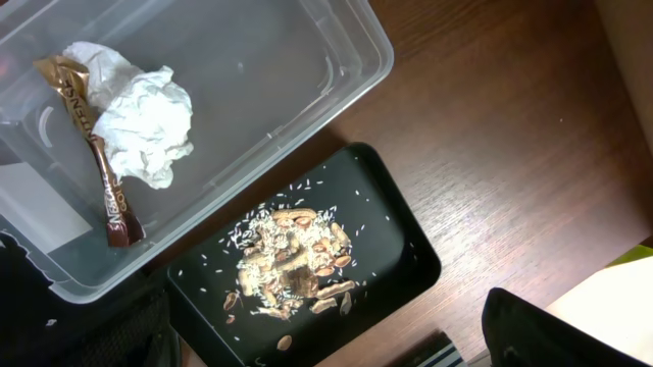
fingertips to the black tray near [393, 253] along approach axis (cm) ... 26
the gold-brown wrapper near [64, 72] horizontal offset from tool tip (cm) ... left 21
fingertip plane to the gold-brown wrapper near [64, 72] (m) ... 0.21
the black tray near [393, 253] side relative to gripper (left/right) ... right
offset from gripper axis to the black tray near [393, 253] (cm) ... right 8 and down 17
